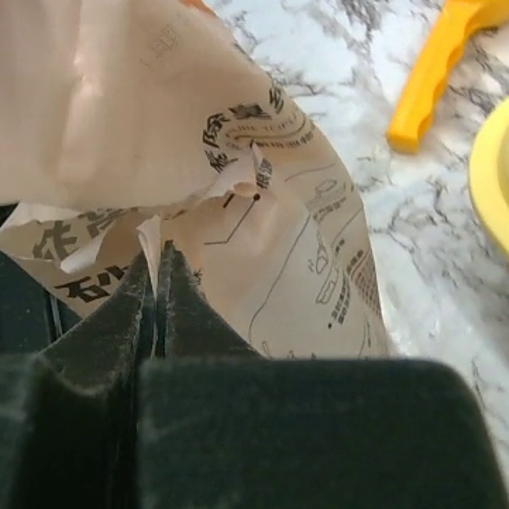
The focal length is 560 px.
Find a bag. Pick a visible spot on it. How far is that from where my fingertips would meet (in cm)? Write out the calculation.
Where the fingertips would meet: pixel (163, 262), depth ≈ 14.9 cm
Bag: pixel (140, 133), depth ≈ 14.4 cm
Forward = object depth − fingertip depth = 14.4 − 14.9 = -0.5 cm
Right of the fingertips ≈ -0.6 cm
Down from the fingertips ≈ -3.4 cm
Total distance = √(forward² + right² + down²) = √((-0.5)² + (-0.6)² + (-3.4)²) = 3.5 cm
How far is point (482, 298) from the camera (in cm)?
30.1
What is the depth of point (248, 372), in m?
0.034
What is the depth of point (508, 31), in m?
0.402
